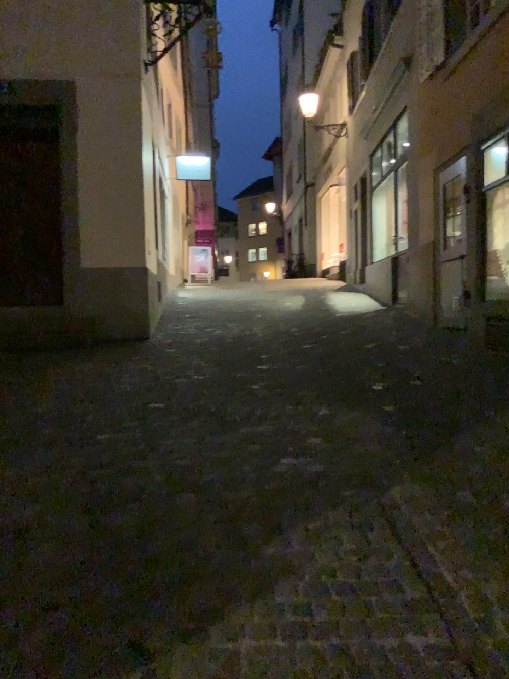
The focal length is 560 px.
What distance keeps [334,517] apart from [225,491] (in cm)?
57

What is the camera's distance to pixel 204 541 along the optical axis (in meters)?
2.37

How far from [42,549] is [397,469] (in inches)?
73.5

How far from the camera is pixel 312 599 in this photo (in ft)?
6.53

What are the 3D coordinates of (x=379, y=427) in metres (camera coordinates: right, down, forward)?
(0.85, 0.65, 3.80)

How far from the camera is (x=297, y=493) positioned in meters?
2.82

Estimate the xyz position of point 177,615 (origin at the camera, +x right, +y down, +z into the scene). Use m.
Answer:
(-0.26, 0.96, 1.90)

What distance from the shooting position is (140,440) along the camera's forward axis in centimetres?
347

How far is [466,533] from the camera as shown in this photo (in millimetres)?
2438

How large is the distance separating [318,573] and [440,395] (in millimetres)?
2619

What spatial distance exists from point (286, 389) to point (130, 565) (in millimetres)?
2622

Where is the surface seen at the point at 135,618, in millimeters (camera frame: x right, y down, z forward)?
(-397, 960, 1879)

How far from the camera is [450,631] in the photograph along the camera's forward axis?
1.84m

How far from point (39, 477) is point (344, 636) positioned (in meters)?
1.81

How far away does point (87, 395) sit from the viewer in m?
4.35

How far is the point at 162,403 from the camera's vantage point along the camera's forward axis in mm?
4199

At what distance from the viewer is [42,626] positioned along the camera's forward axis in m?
1.83
